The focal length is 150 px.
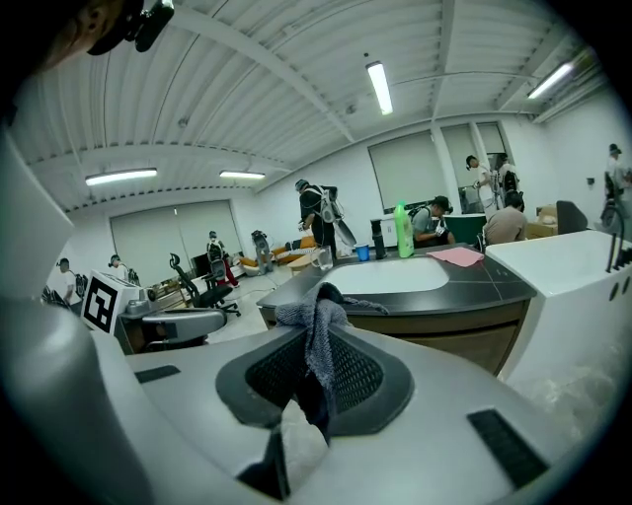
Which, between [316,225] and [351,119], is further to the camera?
[351,119]

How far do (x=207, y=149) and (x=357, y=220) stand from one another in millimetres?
3590

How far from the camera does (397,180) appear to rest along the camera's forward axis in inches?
119.76

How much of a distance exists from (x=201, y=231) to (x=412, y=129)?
595.1 cm

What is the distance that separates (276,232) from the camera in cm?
502.6

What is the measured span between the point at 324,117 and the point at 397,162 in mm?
1903

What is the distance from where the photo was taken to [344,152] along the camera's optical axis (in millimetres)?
3372

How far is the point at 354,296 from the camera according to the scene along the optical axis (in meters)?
0.370

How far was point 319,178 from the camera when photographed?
3858 millimetres

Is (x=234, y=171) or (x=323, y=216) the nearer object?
(x=323, y=216)

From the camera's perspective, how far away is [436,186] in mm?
2647

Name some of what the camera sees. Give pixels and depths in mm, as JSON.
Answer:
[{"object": "doors", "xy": [445, 335], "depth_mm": 247}, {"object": "cloth", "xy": [317, 321], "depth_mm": 94}]

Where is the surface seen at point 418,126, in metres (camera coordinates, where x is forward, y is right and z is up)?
(2.384, 2.285, 2.765)

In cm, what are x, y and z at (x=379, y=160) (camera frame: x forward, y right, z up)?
(309.2, 151.0, 213.5)

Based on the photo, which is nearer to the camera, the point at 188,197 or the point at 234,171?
the point at 234,171

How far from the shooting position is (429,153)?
2.520 m

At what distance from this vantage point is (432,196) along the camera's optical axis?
2761mm

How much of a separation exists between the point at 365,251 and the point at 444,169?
352.5cm
